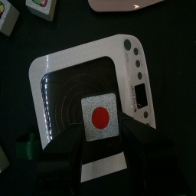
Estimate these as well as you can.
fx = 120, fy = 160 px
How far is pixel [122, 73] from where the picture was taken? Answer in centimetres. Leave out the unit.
15.7
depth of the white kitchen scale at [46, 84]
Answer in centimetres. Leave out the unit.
15.8
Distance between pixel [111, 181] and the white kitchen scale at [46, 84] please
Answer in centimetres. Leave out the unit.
13.8
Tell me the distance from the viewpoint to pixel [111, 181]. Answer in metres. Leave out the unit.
0.174
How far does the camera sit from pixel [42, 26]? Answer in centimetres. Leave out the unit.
17.2
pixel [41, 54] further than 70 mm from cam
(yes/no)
Yes
